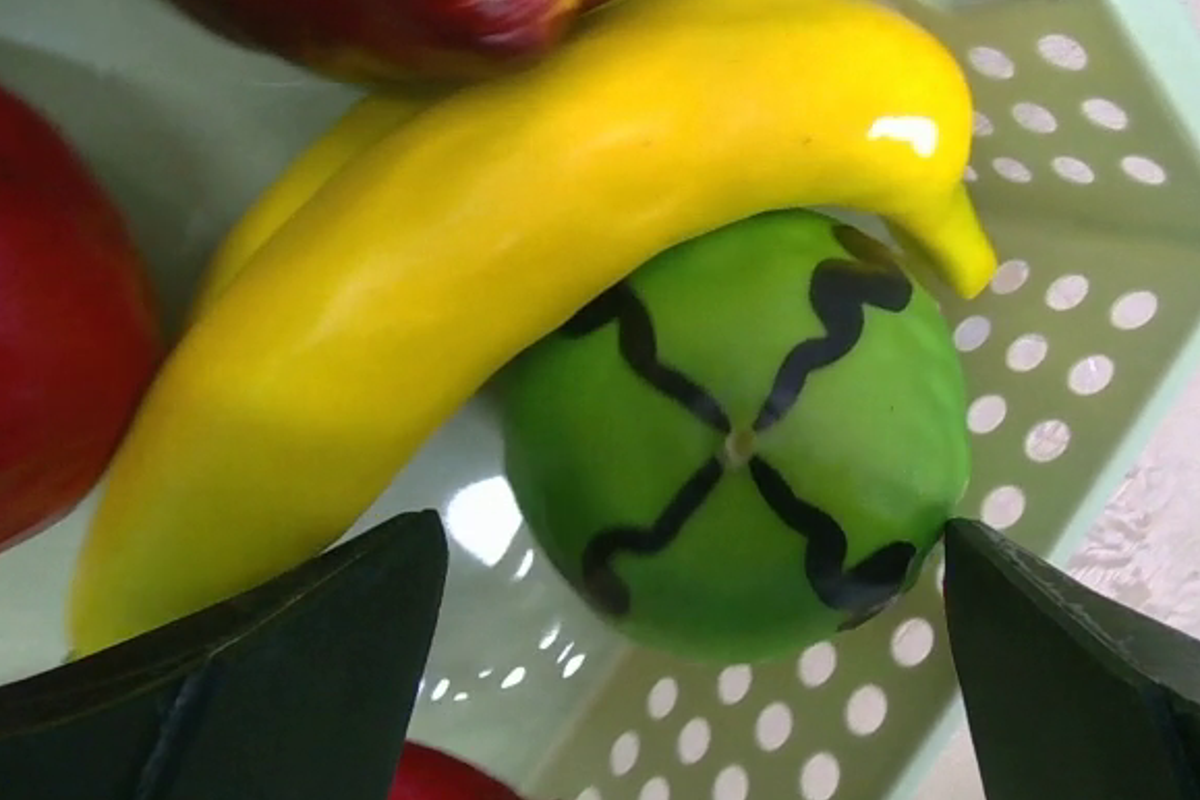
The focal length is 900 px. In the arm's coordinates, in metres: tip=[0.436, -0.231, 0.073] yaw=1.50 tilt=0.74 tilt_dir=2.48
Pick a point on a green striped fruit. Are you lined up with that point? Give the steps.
Green striped fruit: at (738, 403)
Spot straight below the gripper: (691, 532)
Error right in the image ≈ -0.005 m (measured in the arm's xy plane; from this camera angle, the point appears right of the landing spot)
Error up in the image ≈ 0.029 m
Image right, in the arm's axes = (cos(yaw), sin(yaw)) = (cos(1.50), sin(1.50)) = (0.071, 0.997)
Image up, in the arm's axes = (-sin(yaw), cos(yaw)) = (-0.997, 0.071)
Move = error right * image right + error up * image up = -0.005 * (0.071, 0.997) + 0.029 * (-0.997, 0.071) = (-0.029, -0.003) m
Target = tip + move = (0.436, -0.231) + (-0.029, -0.003) = (0.407, -0.234) m
Distance to move = sqrt((-0.029)^2 + (-0.003)^2) = 0.029 m
Lined up (within 0.02 m)? 0.029 >= 0.02, so no
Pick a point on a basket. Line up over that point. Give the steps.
Basket: at (745, 769)
Spot straight below the gripper: (691, 532)
Error right in the image ≈ 0.016 m
Error up in the image ≈ -0.058 m
Image right, in the arm's axes = (cos(yaw), sin(yaw)) = (cos(1.50), sin(1.50)) = (0.071, 0.997)
Image up, in the arm's axes = (-sin(yaw), cos(yaw)) = (-0.997, 0.071)
Move = error right * image right + error up * image up = 0.016 * (0.071, 0.997) + (-0.058) * (-0.997, 0.071) = (0.059, 0.012) m
Target = tip + move = (0.436, -0.231) + (0.059, 0.012) = (0.495, -0.219) m
Distance to move = sqrt(0.059^2 + 0.012^2) = 0.060 m
Lined up already (within 0.02 m)? 0.060 >= 0.02, so no
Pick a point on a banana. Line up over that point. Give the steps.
Banana: at (738, 100)
Spot straight below the gripper: (691, 532)
Error right in the image ≈ -0.003 m
Error up in the image ≈ 0.067 m
Image right, in the arm's axes = (cos(yaw), sin(yaw)) = (cos(1.50), sin(1.50)) = (0.071, 0.997)
Image up, in the arm's axes = (-sin(yaw), cos(yaw)) = (-0.997, 0.071)
Move = error right * image right + error up * image up = -0.003 * (0.071, 0.997) + 0.067 * (-0.997, 0.071) = (-0.067, 0.002) m
Target = tip + move = (0.436, -0.231) + (-0.067, 0.002) = (0.369, -0.229) m
Distance to move = sqrt((-0.067)^2 + 0.002^2) = 0.067 m
Lined up already (within 0.02 m)? 0.067 >= 0.02, so no
